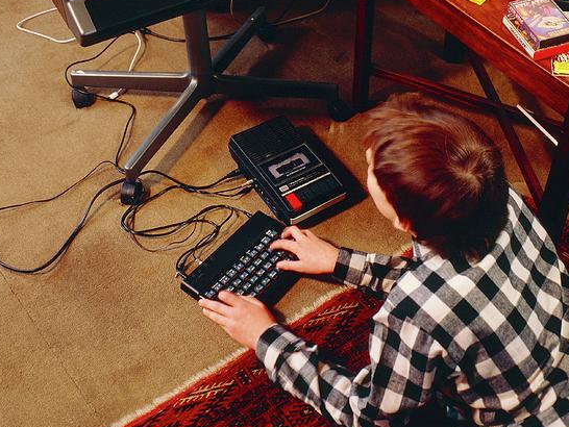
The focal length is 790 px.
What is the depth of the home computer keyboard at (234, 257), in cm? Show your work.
Edge pixels: (194, 299), (279, 222)
Real span ≈ 24.4 cm
Span in the image = √((279 - 194)² + (299 - 222)²) = 115 px
Distance from the camera = focal length · real span / span in the image = 790 · 24.4 / 115 = 167.6 cm
